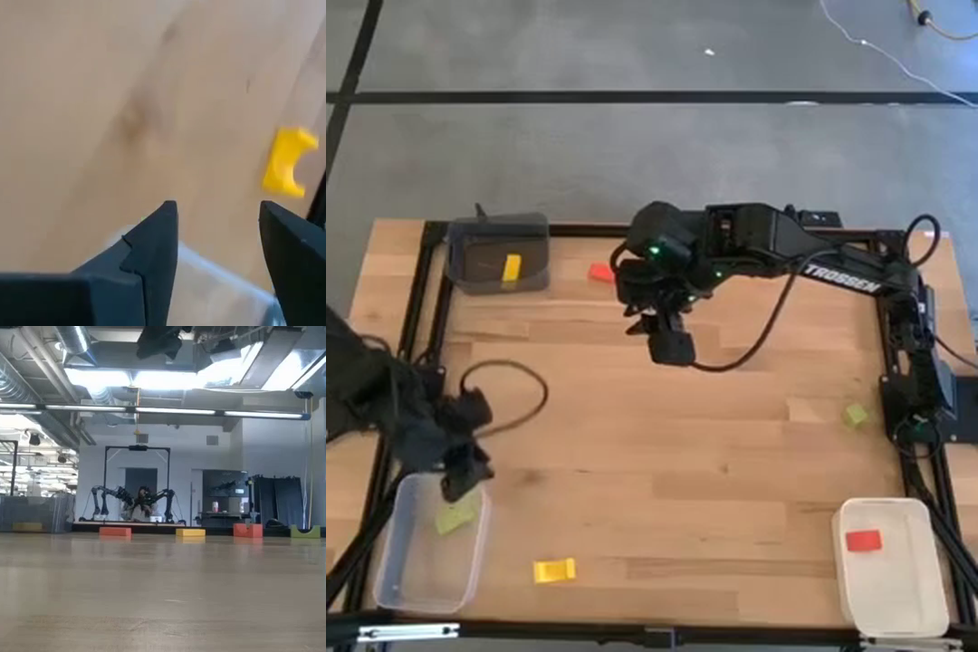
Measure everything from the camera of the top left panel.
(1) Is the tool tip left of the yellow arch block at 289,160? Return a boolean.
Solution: True
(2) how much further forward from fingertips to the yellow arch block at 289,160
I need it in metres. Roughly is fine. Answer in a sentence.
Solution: Moving straight along its axis, the tool tip reaches the level of the yellow arch block at 289,160 after 0.18 meters.
